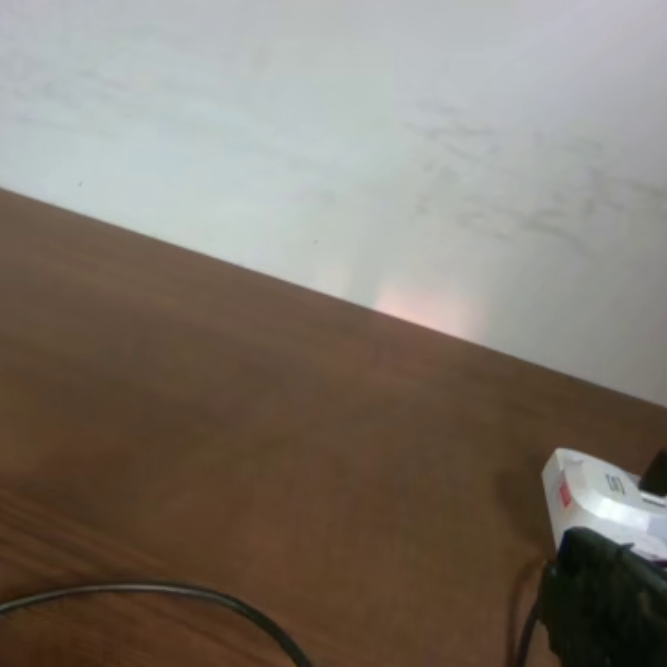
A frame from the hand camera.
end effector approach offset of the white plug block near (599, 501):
19.5cm
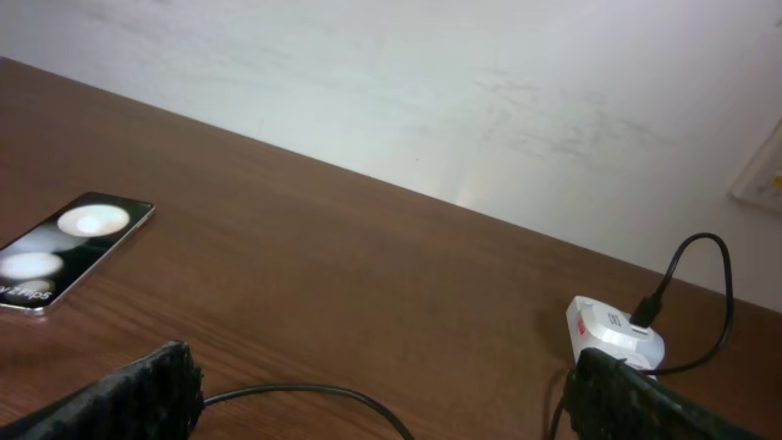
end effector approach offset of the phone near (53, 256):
21.1cm
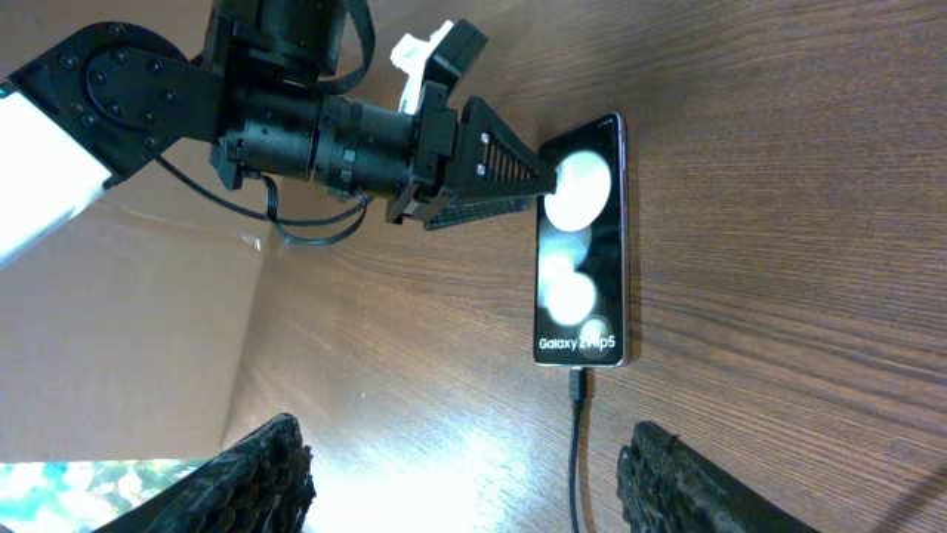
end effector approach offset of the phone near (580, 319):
19.5cm
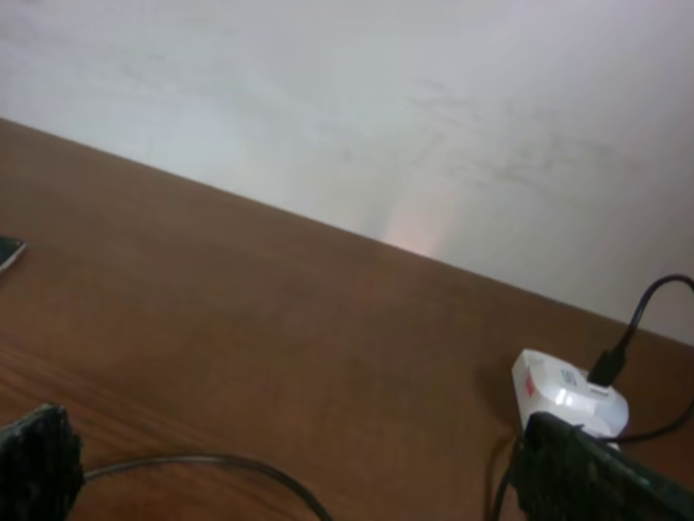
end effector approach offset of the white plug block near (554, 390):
19.5cm
